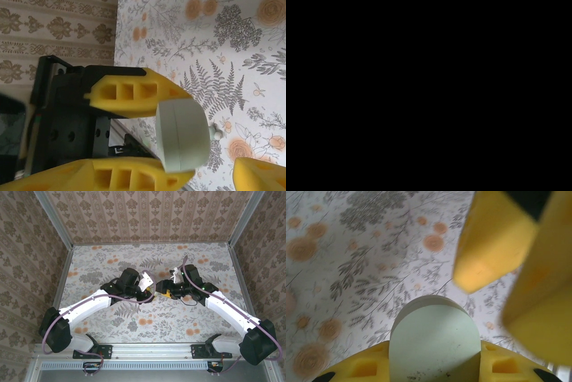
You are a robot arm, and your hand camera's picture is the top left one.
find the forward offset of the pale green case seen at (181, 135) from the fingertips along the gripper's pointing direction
In the pointing direction, the distance still to close between the jaws and the pale green case seen at (181, 135) is 1.6 cm.
